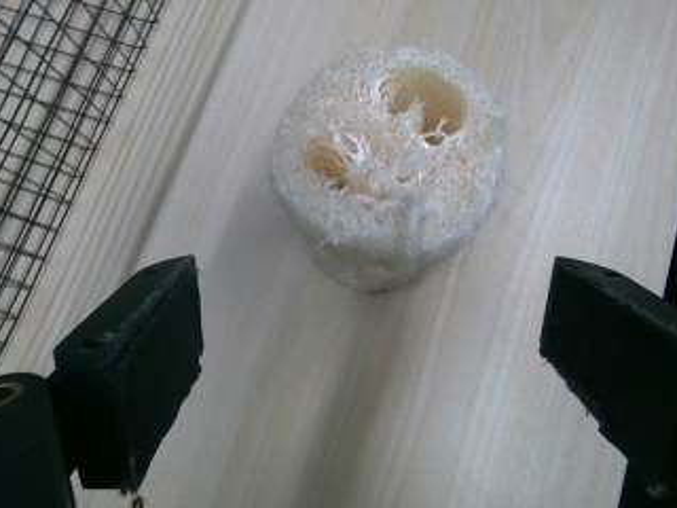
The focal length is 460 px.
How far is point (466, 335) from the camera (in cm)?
18.4
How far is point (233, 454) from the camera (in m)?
0.178
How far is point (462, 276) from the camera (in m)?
0.188
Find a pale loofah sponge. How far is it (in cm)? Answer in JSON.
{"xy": [386, 157], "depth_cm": 11.3}
